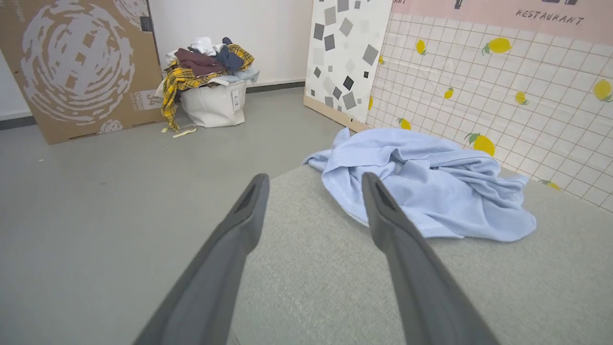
Tell me the distance from the camera to the cardboard panel @ x=76, y=67.

0.959 m

Estimate the distance that separates point x=265, y=106 and the cardboard panel @ x=76, y=67.

1.012 m

Where along the depth axis is point x=166, y=170, counting from the camera?

0.990 m

Estimate the camera's range to point x=386, y=319.

0.219 m

Given point x=206, y=266 and point x=447, y=227, return the one farther from the camera.

Point x=447, y=227

What's the camera depth reading for point x=265, y=106?

1.691 m

Quick sanity check: point x=133, y=168 more than 0.52 m out from the camera?

Yes

How much is the distance from point x=386, y=319 to point x=133, y=168?

1.128 m

